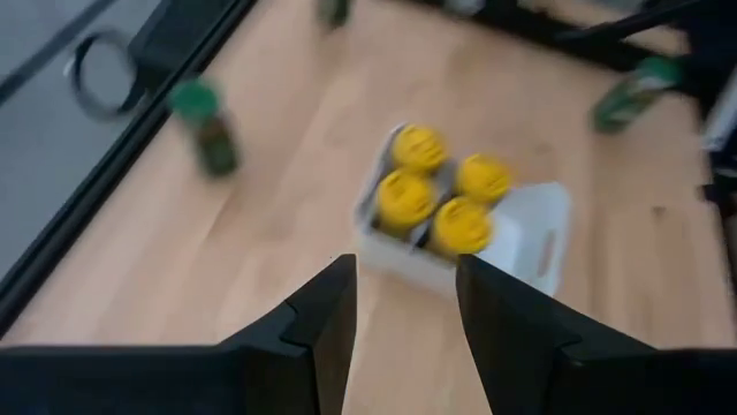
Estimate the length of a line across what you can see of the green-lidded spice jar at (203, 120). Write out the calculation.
Actual size: about 10.6 cm
Opposite edges: (184, 82), (229, 172)
Size in pixels = sqrt((229 - 184)^2 + (172 - 82)^2) = 101 px
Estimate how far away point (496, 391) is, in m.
0.080
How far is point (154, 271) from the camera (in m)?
0.362
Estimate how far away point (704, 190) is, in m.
0.528
